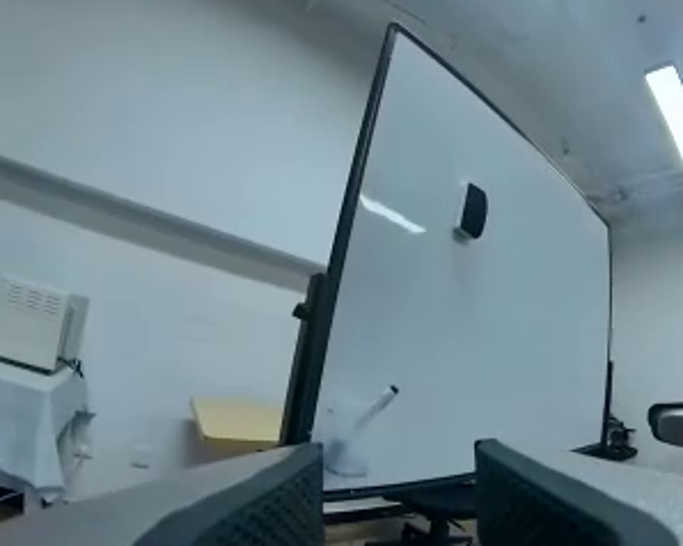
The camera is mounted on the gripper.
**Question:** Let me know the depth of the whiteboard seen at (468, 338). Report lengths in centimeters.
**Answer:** 65.9

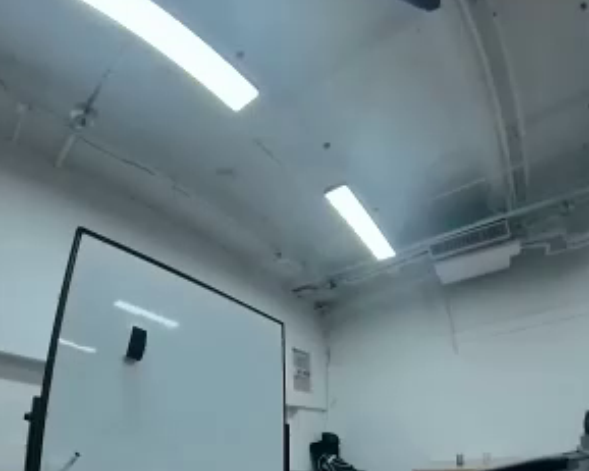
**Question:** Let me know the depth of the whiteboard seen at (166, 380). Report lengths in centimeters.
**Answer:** 93.2

